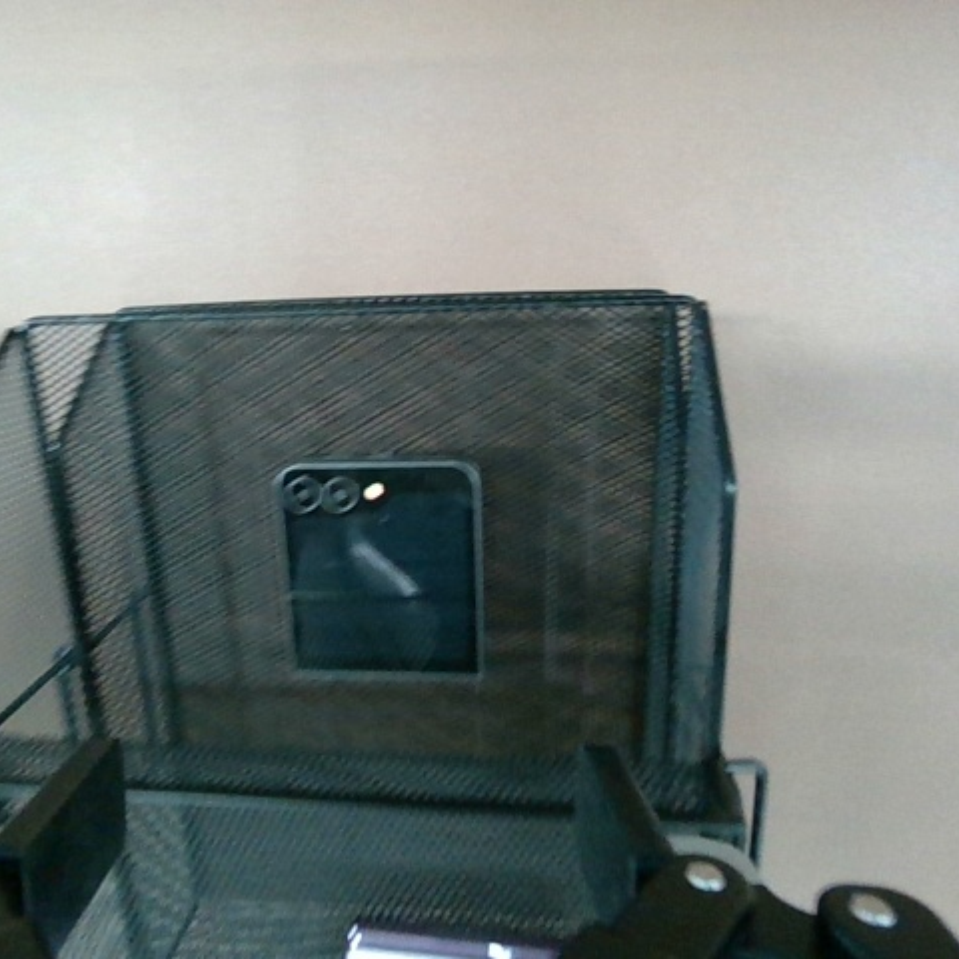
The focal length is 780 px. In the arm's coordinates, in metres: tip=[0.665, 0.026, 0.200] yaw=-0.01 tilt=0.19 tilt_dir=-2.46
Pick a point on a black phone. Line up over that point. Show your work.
Black phone: pixel (384, 540)
Spot straight below the gripper: (420, 577)
Gap right in the image ~ -0.013 m
Gap up in the image ~ 0.014 m
Image right, in the arm's axes = (cos(yaw), sin(yaw)) = (cos(-0.01), sin(-0.01)) = (1.000, -0.010)
Image up, in the arm's axes = (-sin(yaw), cos(yaw)) = (0.010, 1.000)
Move = gap right * image right + gap up * image up = -0.013 * (1.000, -0.010) + 0.014 * (0.010, 1.000) = (-0.013, 0.014) m
New position = tip + move = (0.665, 0.026) + (-0.013, 0.014) = (0.652, 0.040) m
Distance to move = sqrt((-0.013)**2 + 0.014**2) = 0.019 m
Lined up before moving (within 0.02 m)? 0.019 < 0.02, so yes
